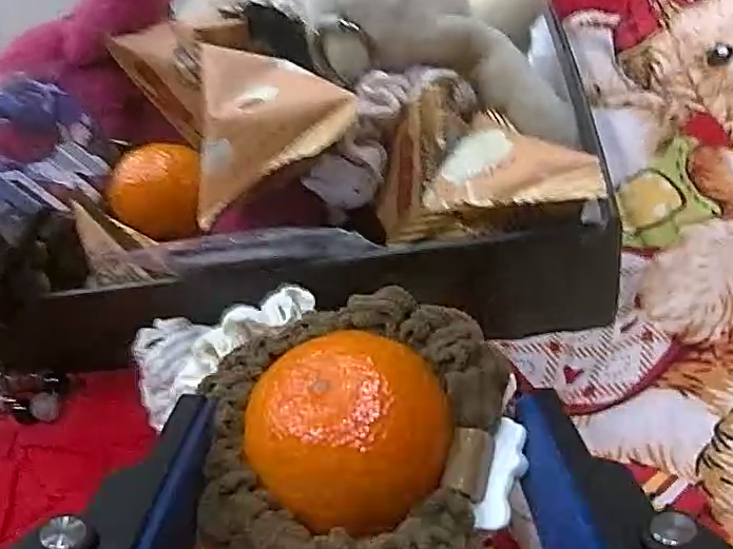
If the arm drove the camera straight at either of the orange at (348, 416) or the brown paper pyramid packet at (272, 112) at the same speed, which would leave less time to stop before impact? The orange
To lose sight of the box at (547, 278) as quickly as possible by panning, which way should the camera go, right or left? Left
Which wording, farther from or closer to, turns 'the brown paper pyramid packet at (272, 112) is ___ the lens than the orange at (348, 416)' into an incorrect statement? Closer to
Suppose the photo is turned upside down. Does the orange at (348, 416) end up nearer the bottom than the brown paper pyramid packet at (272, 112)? No
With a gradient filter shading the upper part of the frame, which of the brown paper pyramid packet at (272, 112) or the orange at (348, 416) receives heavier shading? The brown paper pyramid packet
